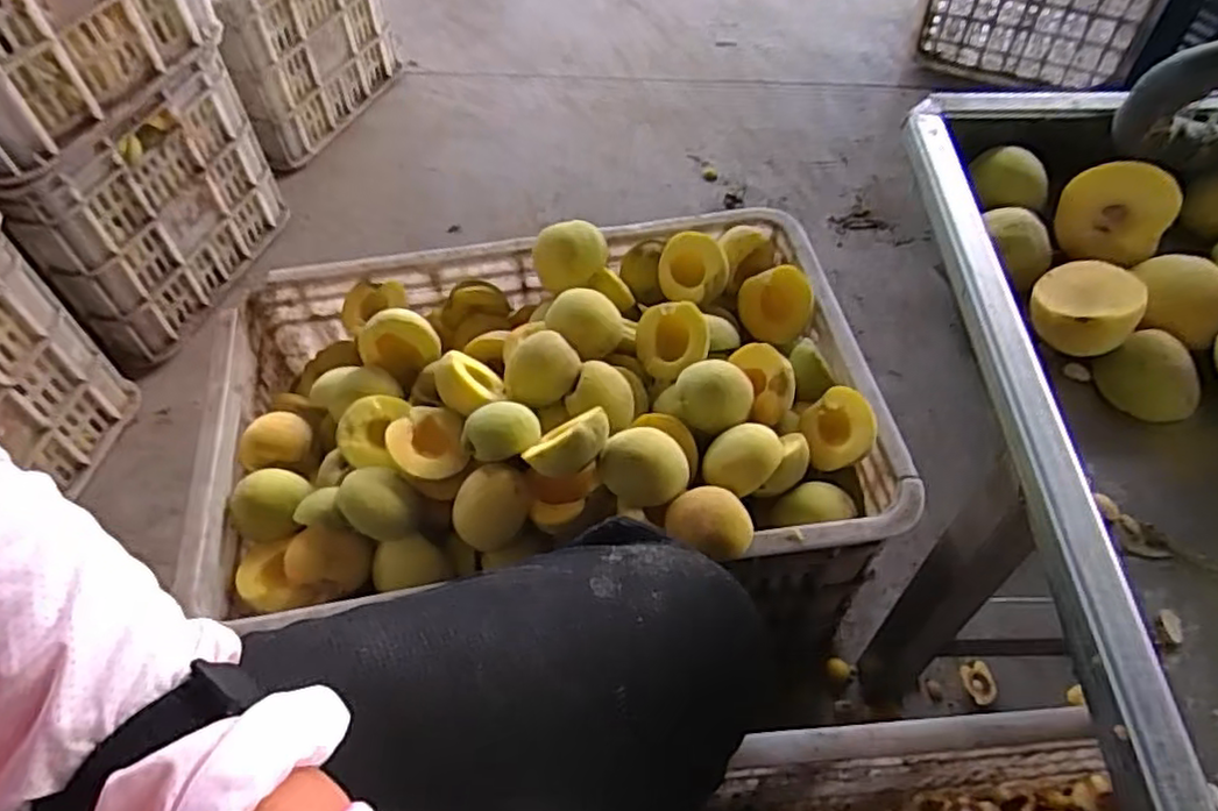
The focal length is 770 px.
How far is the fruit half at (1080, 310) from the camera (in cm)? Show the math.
Edges: (1027, 305), (1147, 305)
Physical span ≈ 7.1 cm
Span in pixels = 1147 − 1027 = 120 px
Depth = focal length × physical span / span in pixels = 770 × 7.1 / 120 = 45.6 cm
